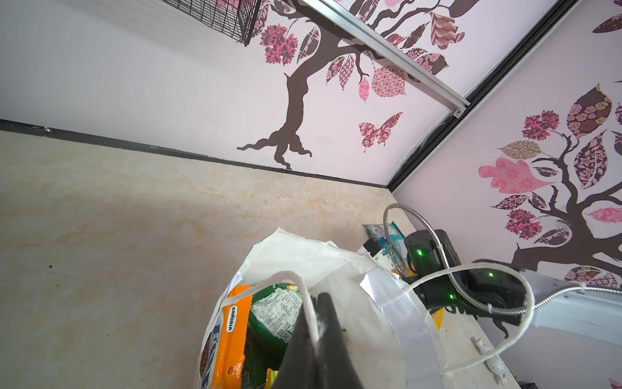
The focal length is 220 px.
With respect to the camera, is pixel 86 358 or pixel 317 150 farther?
pixel 317 150

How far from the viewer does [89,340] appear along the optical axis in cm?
27.8

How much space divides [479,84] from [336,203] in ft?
2.16

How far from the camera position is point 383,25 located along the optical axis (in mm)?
535

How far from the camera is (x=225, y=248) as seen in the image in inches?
17.43

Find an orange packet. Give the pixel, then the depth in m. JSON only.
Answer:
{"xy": [234, 336], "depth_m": 0.227}

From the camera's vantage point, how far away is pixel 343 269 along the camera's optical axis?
0.29 m

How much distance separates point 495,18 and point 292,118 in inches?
25.26

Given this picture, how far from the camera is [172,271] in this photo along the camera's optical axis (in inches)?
14.60

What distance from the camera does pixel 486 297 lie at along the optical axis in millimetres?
332

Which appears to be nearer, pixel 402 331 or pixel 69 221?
pixel 402 331

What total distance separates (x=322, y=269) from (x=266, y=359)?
0.15 m

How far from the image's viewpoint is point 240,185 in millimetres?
572

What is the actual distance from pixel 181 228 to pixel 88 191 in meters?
0.16

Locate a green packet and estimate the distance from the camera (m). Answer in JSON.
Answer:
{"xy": [274, 313], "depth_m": 0.305}

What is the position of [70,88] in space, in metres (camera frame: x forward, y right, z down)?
(0.408, -0.461, -0.171)

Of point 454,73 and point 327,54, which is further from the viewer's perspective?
point 454,73

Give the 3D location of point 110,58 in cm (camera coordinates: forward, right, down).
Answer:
(40.3, -37.9, -22.0)

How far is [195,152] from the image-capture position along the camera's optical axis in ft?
1.92
